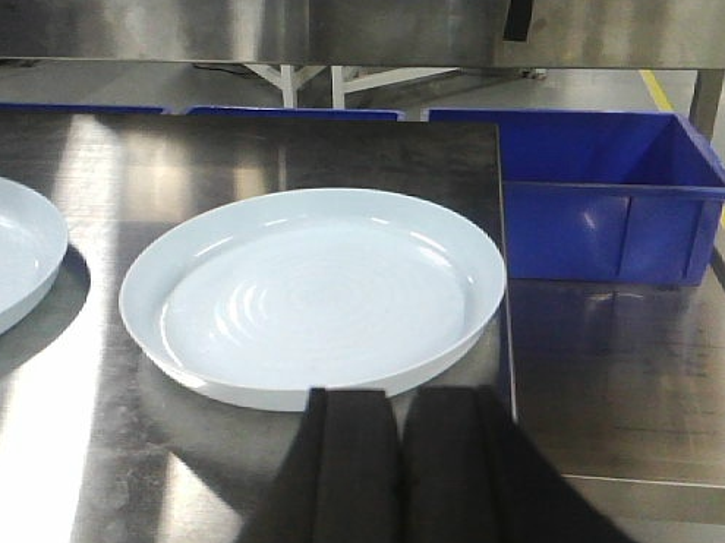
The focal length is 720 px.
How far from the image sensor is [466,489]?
0.299 feet

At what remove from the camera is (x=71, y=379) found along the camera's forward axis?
32.4 cm

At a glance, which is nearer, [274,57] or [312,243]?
[312,243]

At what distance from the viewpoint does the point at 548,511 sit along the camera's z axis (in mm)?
83

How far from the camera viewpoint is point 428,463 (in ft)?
0.315

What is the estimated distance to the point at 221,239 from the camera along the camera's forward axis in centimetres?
41.4

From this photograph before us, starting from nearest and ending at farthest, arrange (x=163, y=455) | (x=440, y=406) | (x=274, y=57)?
(x=440, y=406), (x=163, y=455), (x=274, y=57)

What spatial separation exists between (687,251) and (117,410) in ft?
2.942

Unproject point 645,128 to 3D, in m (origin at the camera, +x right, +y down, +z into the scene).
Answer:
(0.426, -0.217, 1.073)

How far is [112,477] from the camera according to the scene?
0.273m

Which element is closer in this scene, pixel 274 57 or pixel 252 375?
pixel 252 375

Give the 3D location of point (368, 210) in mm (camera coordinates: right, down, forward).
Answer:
(4, -37, 430)

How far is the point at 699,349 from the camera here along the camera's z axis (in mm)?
942

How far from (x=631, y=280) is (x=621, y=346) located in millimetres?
139

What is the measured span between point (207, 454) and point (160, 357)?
0.150ft

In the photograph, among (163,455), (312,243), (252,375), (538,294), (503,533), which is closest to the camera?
(503,533)

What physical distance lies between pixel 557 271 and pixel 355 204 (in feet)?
2.253

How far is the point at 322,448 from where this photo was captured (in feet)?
0.322

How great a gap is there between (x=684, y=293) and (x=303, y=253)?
791 mm

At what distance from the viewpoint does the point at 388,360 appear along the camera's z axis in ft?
1.061

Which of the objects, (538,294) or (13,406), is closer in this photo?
(13,406)

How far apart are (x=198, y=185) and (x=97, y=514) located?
279 mm

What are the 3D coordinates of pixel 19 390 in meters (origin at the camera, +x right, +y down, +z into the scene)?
(-0.145, 0.050, 0.319)
